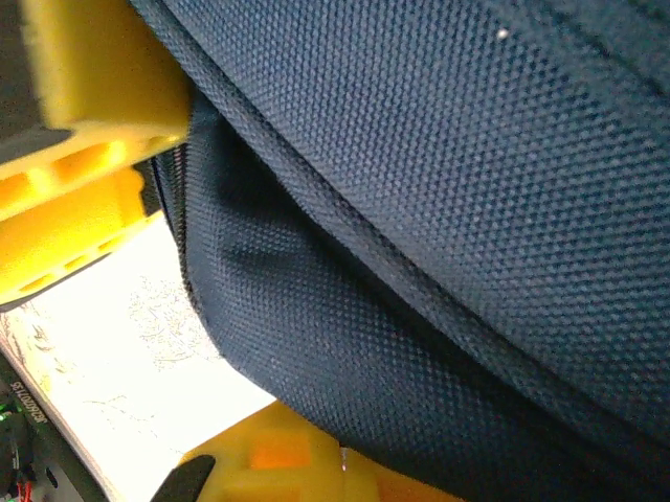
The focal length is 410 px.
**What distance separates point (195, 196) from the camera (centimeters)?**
7.5

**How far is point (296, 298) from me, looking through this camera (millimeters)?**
64

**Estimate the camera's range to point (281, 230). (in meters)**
0.068

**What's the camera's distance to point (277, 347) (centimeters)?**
6.6

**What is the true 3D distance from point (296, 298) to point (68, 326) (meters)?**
0.253

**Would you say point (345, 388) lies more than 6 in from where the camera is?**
No.

